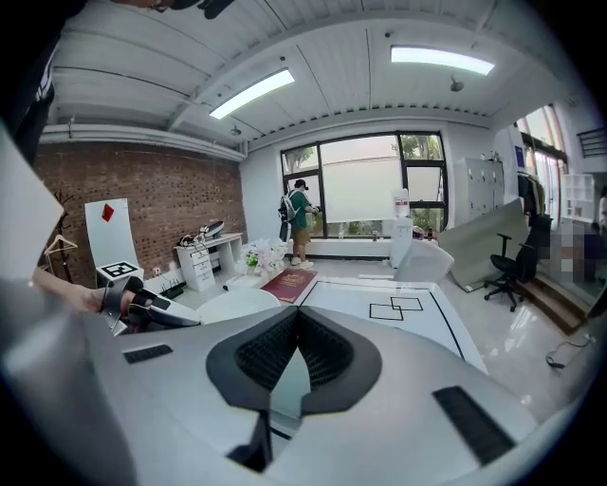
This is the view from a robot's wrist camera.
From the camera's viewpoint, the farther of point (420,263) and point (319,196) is point (319,196).
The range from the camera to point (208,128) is 2.10 meters.
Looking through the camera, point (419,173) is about 2.21 meters away.
